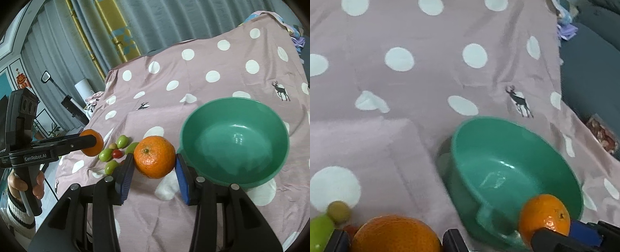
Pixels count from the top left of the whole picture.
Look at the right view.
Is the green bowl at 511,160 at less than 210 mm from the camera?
no
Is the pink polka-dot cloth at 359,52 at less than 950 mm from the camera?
yes
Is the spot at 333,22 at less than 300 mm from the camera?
no
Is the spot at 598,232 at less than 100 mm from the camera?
no
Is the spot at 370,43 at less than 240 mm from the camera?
no
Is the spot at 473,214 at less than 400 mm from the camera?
yes
